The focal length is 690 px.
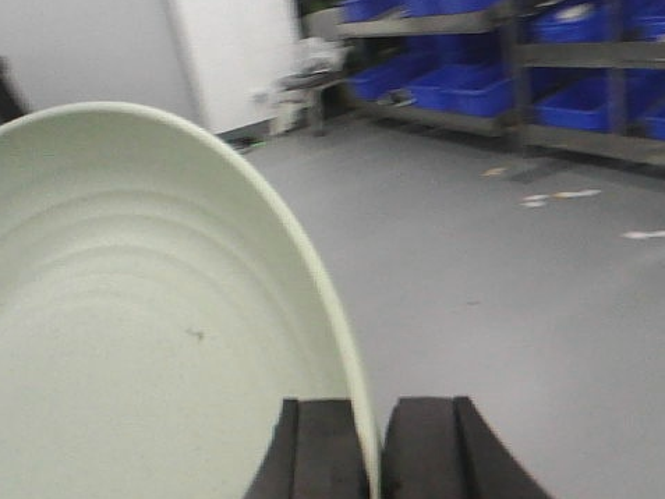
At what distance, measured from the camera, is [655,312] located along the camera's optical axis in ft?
5.890

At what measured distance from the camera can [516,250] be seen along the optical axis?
248.0 cm

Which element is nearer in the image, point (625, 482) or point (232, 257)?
point (232, 257)

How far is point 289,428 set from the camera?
10.6 cm

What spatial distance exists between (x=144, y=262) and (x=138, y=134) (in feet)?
0.105

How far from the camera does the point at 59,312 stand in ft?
0.632

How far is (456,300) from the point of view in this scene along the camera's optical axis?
2.211 metres

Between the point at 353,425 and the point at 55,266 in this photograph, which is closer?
the point at 353,425

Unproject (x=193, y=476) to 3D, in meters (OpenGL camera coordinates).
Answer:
(-0.033, -0.055, -0.169)

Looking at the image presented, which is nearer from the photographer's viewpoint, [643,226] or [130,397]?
[130,397]

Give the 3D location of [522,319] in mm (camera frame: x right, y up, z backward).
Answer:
(565, -210, -2022)

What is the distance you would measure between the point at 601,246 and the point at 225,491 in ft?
7.847

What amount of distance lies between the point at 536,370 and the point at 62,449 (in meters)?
1.808

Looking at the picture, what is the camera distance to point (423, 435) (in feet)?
0.338

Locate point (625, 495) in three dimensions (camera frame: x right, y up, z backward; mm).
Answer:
(623, -525, -1435)

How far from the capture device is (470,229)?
2.760 meters

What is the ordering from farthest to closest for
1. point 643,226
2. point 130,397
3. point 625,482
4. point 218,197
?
1. point 643,226
2. point 625,482
3. point 130,397
4. point 218,197

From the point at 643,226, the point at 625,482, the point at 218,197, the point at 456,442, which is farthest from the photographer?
the point at 643,226

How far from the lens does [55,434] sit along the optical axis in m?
0.192

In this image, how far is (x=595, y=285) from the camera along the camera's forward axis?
2.054 m

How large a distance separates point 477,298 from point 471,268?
20.6 cm

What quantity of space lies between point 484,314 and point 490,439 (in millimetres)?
2062

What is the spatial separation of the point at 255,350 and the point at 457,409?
65 mm
